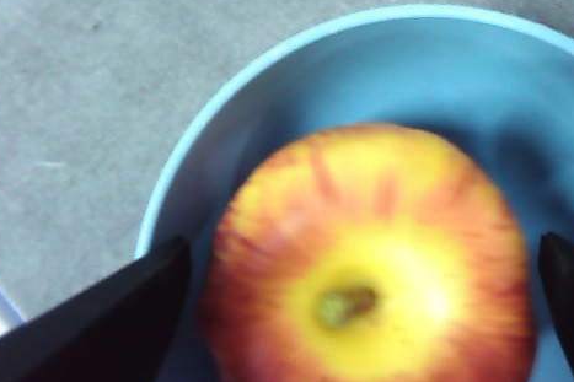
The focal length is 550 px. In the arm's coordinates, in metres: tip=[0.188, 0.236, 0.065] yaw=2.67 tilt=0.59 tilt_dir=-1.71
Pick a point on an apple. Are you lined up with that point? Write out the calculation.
Apple: pixel (368, 292)
Where the gripper would land: (369, 252)
Error right in the picture ≈ 0.003 m
Error up in the picture ≈ -0.006 m
Picture right, in the arm's axes = (cos(yaw), sin(yaw)) = (cos(2.67), sin(2.67)) = (-0.891, 0.454)
Picture up, in the arm's axes = (-sin(yaw), cos(yaw)) = (-0.454, -0.891)
Move = error right × picture right + error up × picture up = 0.003 × (-0.891, 0.454) + (-0.006) × (-0.454, -0.891) = (0.000, 0.007) m
Goal = tip + move = (0.188, 0.236) + (0.000, 0.007) = (0.188, 0.243) m
Length of the move = √(0.000² + 0.007²) = 0.007 m
Lined up (within 0.02 m)? 0.007 < 0.02, so yes
